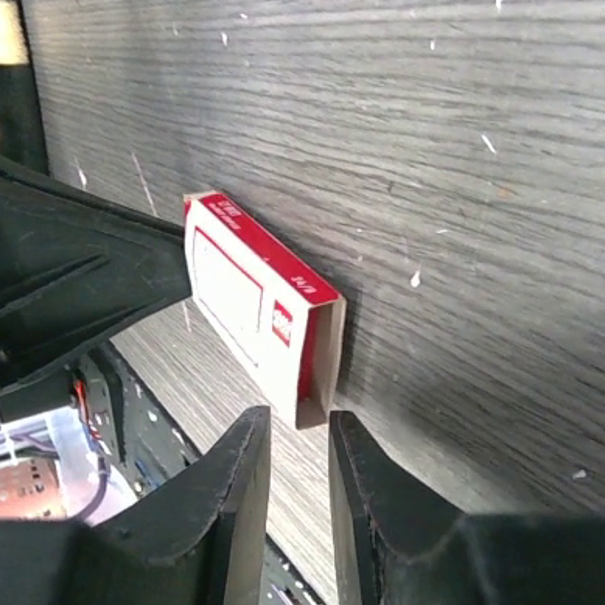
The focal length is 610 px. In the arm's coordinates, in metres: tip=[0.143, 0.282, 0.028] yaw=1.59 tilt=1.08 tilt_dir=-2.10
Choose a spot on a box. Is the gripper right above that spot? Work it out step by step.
Box: at (272, 310)
Where the gripper would land: (360, 402)
Error right in the picture ≈ -0.015 m
Error up in the picture ≈ 0.024 m
Picture right, in the arm's axes = (cos(yaw), sin(yaw)) = (cos(1.59), sin(1.59)) = (-0.019, 1.000)
Picture up, in the arm's axes = (-sin(yaw), cos(yaw)) = (-1.000, -0.019)
Move = error right × picture right + error up × picture up = -0.015 × (-0.019, 1.000) + 0.024 × (-1.000, -0.019) = (-0.024, -0.015) m
Target = tip + move = (0.143, 0.282) + (-0.024, -0.015) = (0.119, 0.267) m
Length of the move = √((-0.024)² + (-0.015)²) = 0.028 m
Lined up (within 0.02 m)? 0.028 ≥ 0.02, so no
